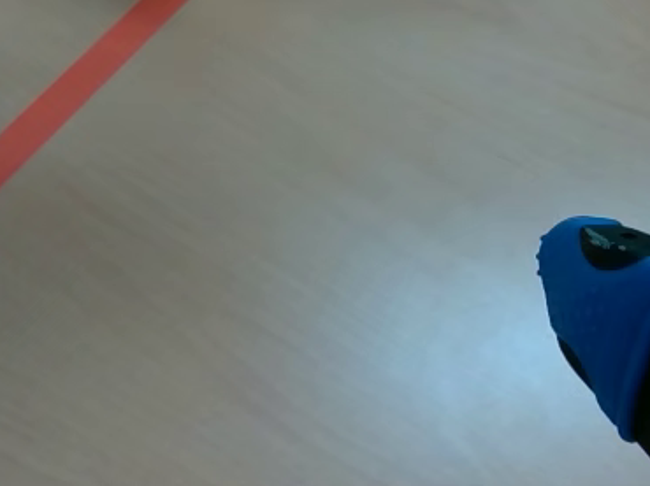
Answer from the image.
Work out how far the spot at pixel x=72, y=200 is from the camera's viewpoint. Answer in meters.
The camera is 0.314 m from the spot at pixel x=72, y=200.

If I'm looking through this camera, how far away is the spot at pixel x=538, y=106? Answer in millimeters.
Approximately 362 mm.

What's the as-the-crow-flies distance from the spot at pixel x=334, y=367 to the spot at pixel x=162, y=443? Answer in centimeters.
Best guess: 7.6 cm.

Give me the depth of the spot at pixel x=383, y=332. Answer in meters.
It's roughly 0.301 m from the lens.

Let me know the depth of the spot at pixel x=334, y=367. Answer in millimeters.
About 293 mm.

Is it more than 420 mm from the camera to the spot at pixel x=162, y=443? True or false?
False

